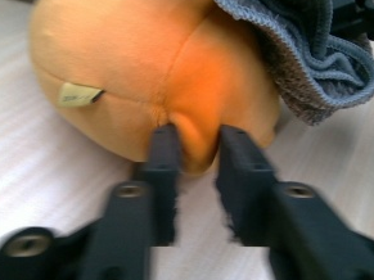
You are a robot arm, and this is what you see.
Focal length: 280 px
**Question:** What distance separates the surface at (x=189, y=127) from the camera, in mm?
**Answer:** 95 mm.

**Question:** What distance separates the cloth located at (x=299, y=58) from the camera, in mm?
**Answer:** 118 mm.

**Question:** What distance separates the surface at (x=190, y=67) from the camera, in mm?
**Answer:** 104 mm.

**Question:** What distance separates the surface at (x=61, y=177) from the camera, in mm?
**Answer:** 156 mm.

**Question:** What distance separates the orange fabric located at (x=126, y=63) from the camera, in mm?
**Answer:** 103 mm.

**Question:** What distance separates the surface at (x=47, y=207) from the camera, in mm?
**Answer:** 144 mm.

